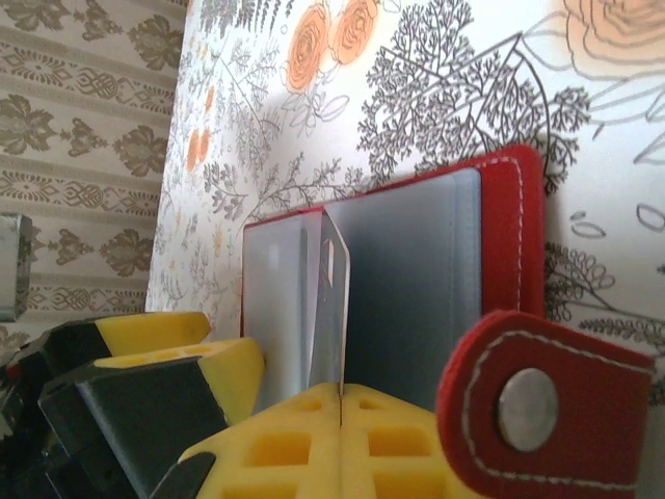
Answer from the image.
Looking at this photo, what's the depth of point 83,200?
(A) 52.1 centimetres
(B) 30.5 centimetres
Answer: (A)
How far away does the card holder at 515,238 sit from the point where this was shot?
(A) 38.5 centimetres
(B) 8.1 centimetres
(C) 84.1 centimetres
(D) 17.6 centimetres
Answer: (B)
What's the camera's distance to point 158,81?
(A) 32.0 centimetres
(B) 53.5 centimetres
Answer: (B)
